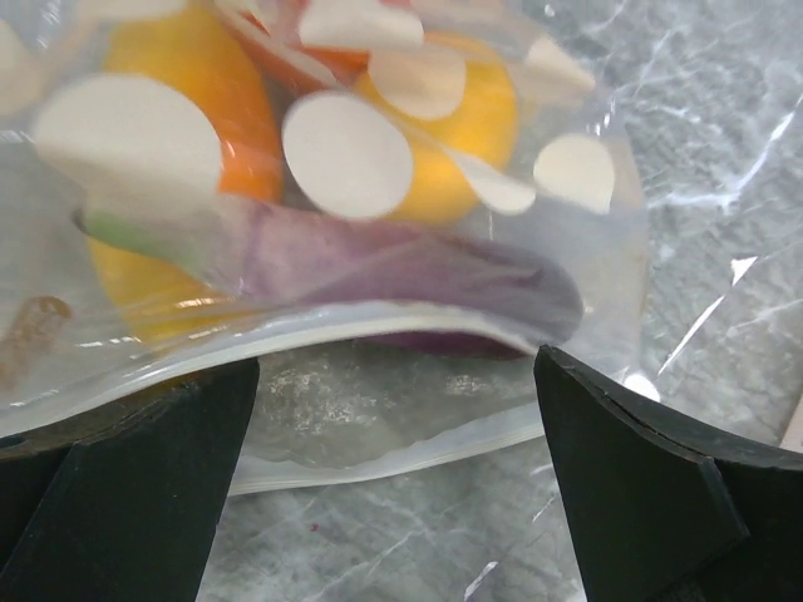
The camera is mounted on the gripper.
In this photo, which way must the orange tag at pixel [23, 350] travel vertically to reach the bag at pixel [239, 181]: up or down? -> up
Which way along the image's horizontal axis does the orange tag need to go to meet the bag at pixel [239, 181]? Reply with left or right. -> right
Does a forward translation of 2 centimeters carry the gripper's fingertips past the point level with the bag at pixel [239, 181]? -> no
